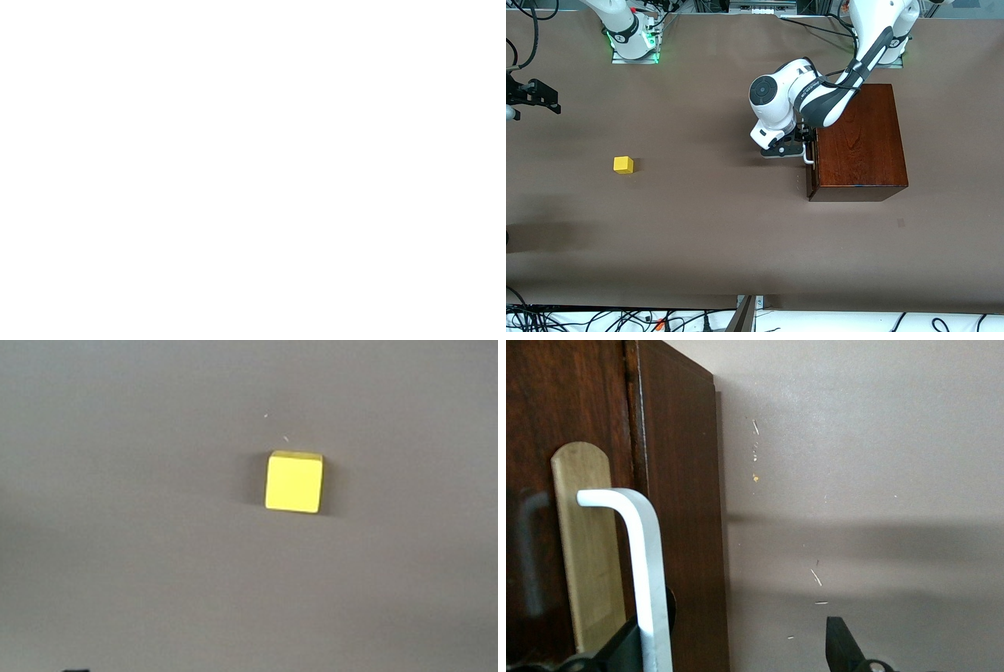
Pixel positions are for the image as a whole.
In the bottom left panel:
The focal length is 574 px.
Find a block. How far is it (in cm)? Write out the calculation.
Location: (294, 482)
Opposite edges: (292, 510), (296, 452)
Size in the image = √((296 − 292)² + (510 − 452)²) = 58 px
True size ≈ 5.4 cm
Depth = focal length × true size ÷ size in the image = 574 × 5.4 ÷ 58 = 53.4 cm
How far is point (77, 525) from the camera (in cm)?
59.2
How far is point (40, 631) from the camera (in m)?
0.62
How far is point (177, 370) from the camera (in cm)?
56.1
